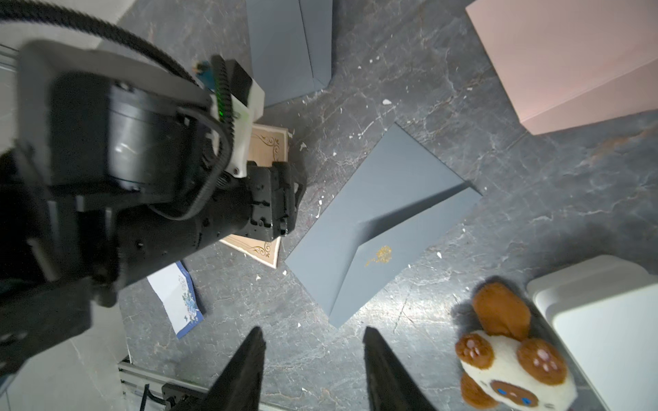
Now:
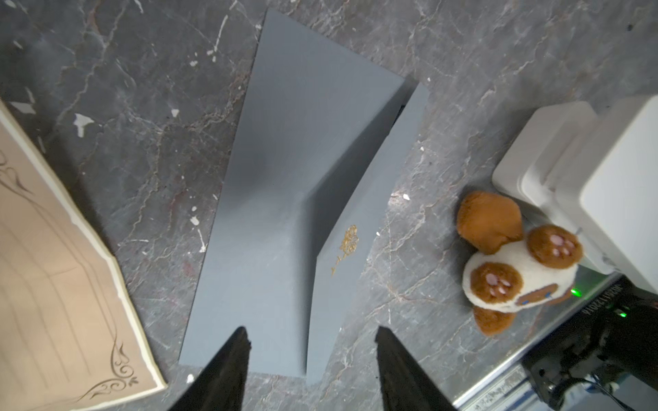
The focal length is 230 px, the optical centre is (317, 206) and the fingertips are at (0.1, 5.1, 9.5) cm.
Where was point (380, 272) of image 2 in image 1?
[401, 292]
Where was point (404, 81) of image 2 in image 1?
[463, 182]
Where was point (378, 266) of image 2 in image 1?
[401, 287]
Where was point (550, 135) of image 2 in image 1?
[583, 275]
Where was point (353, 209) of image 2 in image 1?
[391, 236]
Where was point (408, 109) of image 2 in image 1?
[453, 199]
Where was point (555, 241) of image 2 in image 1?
[541, 355]
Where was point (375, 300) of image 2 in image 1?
[390, 308]
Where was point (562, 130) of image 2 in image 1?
[595, 276]
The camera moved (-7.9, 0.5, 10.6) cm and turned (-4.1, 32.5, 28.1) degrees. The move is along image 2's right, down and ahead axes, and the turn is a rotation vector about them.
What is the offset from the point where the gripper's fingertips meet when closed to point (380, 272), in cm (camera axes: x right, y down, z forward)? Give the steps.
Same point in image 1: (401, 292)
Lens distortion: small
With the camera's turn undone = (401, 292) rotated by (4.1, -32.5, -28.1) degrees = (295, 254)
Disparity in x = 295 - 380 = -85 px
Pixels from centre = 295 - 317 = -22 px
Depth = (focal length * move right - pixels from centre * move ahead) / disparity = (230 * (-7.9) - (-22) * 10.6) / (-85) = (-1817 - (-233.2)) / (-85) = -1583.8 / (-85) = 18.6 cm
Right of the camera: about 5.1 cm
Down from the camera: about 5.0 cm
From the fingertips = (right, down, depth) - fingertips = (5.1, 5.0, 18.6) - (0.1, 5.1, 9.5) = (5.0, -0.1, 9.1) cm
Is that point where the fingertips would close? no
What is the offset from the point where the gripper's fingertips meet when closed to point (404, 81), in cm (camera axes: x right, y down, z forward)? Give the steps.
Same point in image 1: (463, 182)
Lens distortion: small
With the camera's turn undone = (463, 182) rotated by (4.1, -32.5, -28.1) degrees = (294, 142)
Disparity in x = 294 - 404 = -110 px
Pixels from centre = 294 - 317 = -23 px
Depth = (focal length * move right - pixels from centre * move ahead) / disparity = (230 * (-7.9) - (-23) * 10.6) / (-110) = (-1817 - (-243.8)) / (-110) = -1573.2 / (-110) = 14.3 cm
Right of the camera: about 5.5 cm
Down from the camera: about -7.2 cm
From the fingertips = (right, down, depth) - fingertips = (5.5, -7.2, 14.3) - (0.1, 5.1, 9.5) = (5.4, -12.3, 4.8) cm
Is that point where the fingertips would close? no
